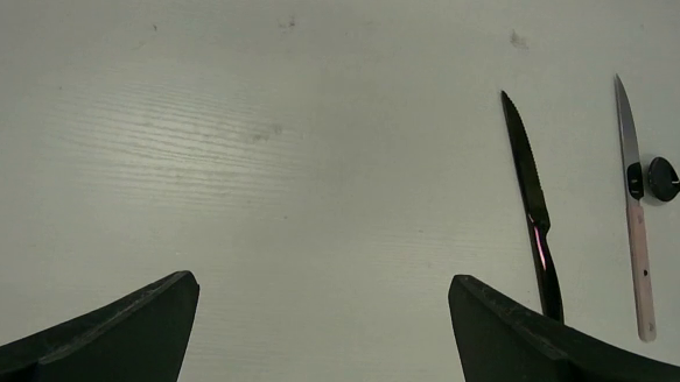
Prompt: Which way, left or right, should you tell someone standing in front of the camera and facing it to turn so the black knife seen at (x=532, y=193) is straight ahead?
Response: left

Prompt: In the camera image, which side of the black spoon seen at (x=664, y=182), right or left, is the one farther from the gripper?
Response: right

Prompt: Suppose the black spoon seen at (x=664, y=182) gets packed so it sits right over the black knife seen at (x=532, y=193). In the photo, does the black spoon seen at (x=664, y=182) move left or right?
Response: left

